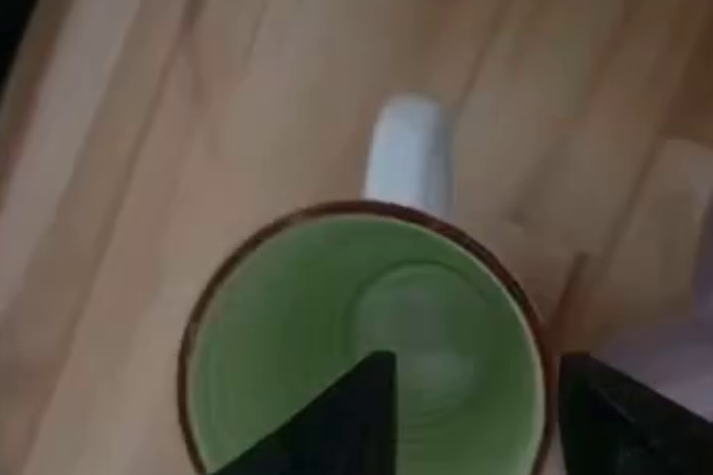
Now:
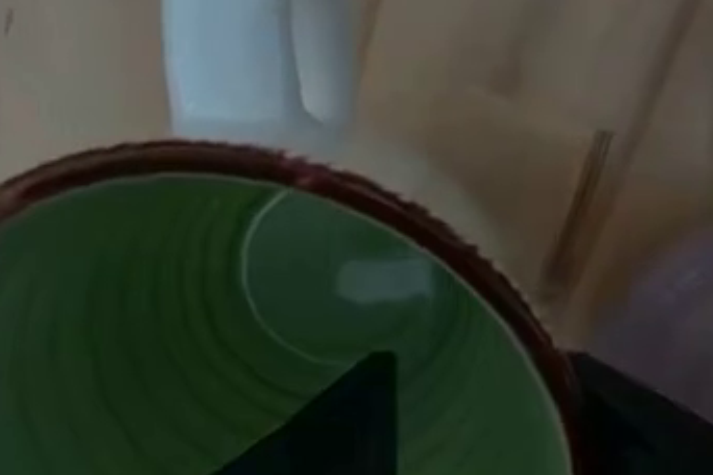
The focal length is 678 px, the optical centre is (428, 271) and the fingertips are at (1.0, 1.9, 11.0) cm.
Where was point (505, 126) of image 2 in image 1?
[518, 243]
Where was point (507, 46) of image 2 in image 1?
[523, 193]
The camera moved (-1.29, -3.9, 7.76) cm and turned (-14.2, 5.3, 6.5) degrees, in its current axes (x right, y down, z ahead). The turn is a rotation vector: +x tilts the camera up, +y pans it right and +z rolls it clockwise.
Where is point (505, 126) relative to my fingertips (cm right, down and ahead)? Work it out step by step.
Match in image 1: (518, 243)
Lens distortion: small
With the camera's turn undone = (518, 243) rotated by (14.2, -5.3, -6.5) degrees = (443, 64)
Parallax in x = 443 − 505 = -62 px
Pixels from centre = 443 − 428 = 15 px
Depth = (focal length × move right − pixels from centre × move ahead) / parallax = (678 × (-1.29) − 15 × 7.76) / (-62) = (-874.62 − 116.4) / (-62) = -991.02 / (-62) = 16.0 cm
Right of the camera = (x − centre x) × depth / focal length = (505 − 428) × 16.0 / 678 = 1.8 cm
Down from the camera = (y − centre y) × depth / focal length = (126 − 271) × 16.0 / 678 = -3.4 cm
From the fingertips = (right, down, depth) − fingertips = (1.8, -3.4, 16.0) − (1.0, 1.9, 11.0) = (0.8, -5.3, 5.0) cm
Between the fingers? no
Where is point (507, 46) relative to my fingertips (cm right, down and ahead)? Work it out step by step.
Match in image 1: (523, 193)
Lens distortion: small
With the camera's turn undone = (523, 193) rotated by (14.2, -5.3, -6.5) degrees = (444, 8)
Parallax in x = 444 − 507 = -63 px
Pixels from centre = 444 − 428 = 16 px
Depth = (focal length × move right − pixels from centre × move ahead) / parallax = (678 × (-1.29) − 16 × 7.76) / (-63) = (-874.62 − 124.16) / (-63) = -998.78 / (-63) = 15.9 cm
Right of the camera = (x − centre x) × depth / focal length = (507 − 428) × 15.9 / 678 = 1.9 cm
Down from the camera = (y − centre y) × depth / focal length = (46 − 271) × 15.9 / 678 = -5.3 cm
From the fingertips = (right, down, depth) − fingertips = (1.9, -5.3, 15.9) − (1.0, 1.9, 11.0) = (0.9, -7.2, 4.9) cm
Between the fingers? no
